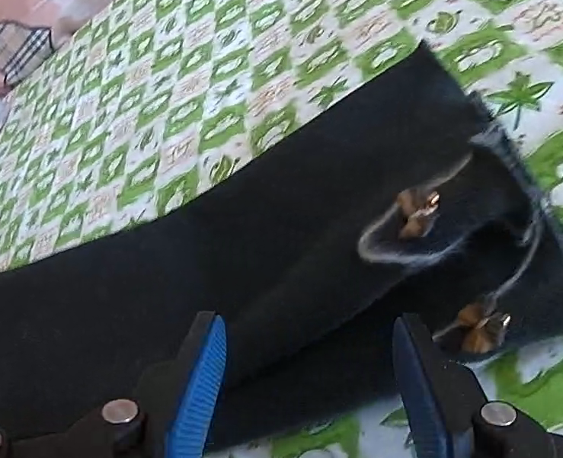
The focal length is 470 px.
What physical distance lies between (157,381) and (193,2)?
0.497m

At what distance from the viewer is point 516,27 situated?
19.6 cm

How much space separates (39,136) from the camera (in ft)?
1.758

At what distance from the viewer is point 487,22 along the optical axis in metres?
0.212

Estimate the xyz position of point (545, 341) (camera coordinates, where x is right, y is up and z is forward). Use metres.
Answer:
(0.075, -0.033, 0.116)

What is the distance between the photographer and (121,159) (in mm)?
388

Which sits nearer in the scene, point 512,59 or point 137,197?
point 512,59

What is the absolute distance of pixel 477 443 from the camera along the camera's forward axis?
0.070 metres

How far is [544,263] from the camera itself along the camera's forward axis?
11.9cm

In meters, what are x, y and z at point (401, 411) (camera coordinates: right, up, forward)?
(0.036, -0.056, 0.134)

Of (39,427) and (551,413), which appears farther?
(39,427)

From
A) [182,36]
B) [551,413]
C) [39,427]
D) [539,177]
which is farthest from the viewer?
[182,36]

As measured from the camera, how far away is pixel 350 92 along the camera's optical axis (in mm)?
227

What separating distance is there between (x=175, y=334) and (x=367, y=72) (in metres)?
0.174

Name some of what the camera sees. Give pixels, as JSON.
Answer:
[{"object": "frayed hems", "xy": [503, 235]}]

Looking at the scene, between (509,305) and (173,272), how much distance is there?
0.561ft

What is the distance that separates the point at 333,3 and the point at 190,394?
13.45 inches

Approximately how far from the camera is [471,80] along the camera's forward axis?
0.635 feet
